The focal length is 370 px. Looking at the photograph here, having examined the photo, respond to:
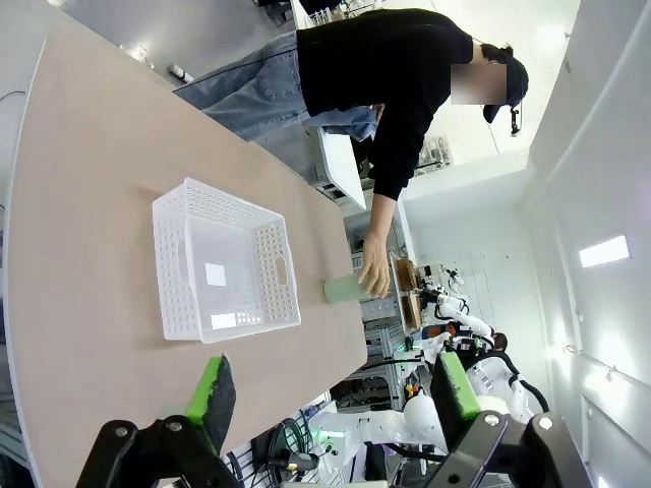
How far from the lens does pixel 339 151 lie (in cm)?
169.4

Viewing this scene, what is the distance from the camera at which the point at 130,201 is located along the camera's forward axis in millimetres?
438

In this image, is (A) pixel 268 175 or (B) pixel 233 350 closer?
(B) pixel 233 350

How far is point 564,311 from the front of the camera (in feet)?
12.335

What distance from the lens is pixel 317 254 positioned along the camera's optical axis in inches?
40.37

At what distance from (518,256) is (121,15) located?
475.3 centimetres

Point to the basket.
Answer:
[225,262]

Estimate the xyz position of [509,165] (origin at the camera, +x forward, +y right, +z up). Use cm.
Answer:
(413.9, 230.1, 105.2)

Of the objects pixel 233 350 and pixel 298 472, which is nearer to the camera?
pixel 233 350

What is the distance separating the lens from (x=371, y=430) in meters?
1.041

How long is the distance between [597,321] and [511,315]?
1.483m

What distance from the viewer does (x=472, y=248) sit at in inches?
177.68

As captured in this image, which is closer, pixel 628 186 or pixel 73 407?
pixel 73 407

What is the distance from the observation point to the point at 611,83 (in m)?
1.928

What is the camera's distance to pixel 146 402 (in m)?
0.383

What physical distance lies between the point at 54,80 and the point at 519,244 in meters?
4.884

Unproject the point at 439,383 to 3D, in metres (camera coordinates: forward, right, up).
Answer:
(0.114, 0.038, -0.045)

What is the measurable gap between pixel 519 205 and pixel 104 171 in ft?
15.758
